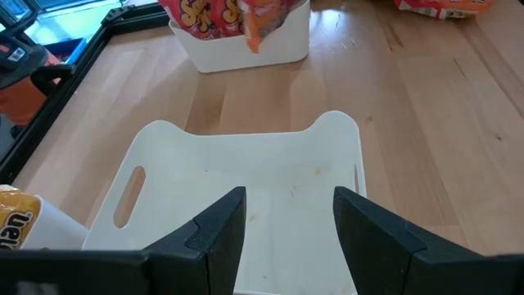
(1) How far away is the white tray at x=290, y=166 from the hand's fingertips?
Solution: 16.7 centimetres
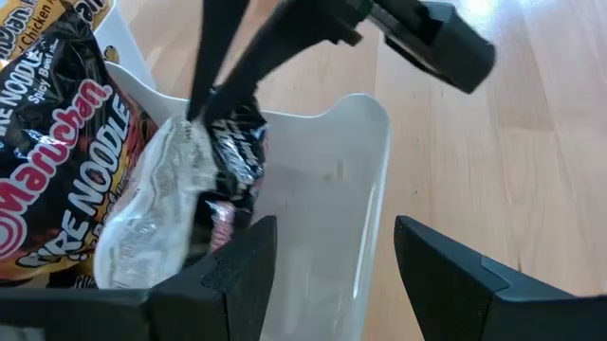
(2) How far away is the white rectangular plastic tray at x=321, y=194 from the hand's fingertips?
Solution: 11.7 centimetres
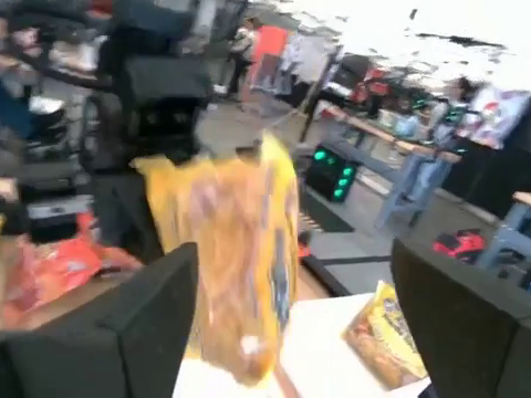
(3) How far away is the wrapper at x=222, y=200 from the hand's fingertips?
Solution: 7.1 centimetres
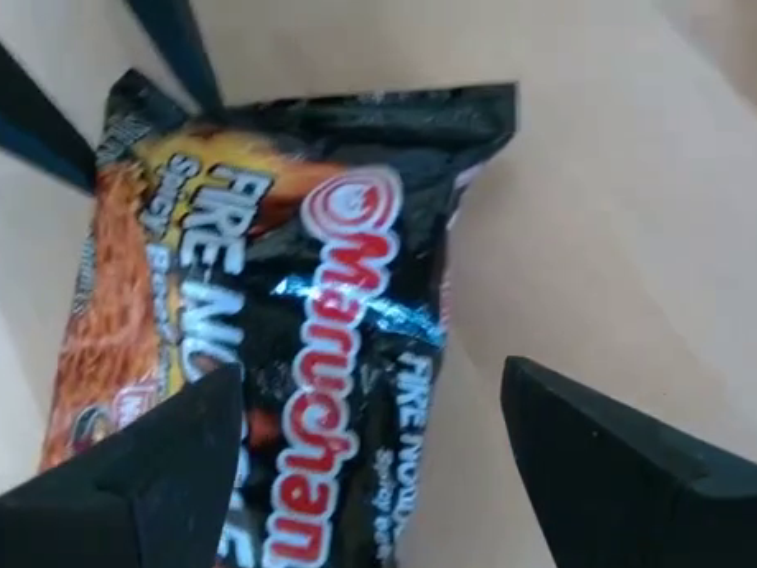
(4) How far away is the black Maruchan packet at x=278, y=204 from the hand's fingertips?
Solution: 4.6 centimetres
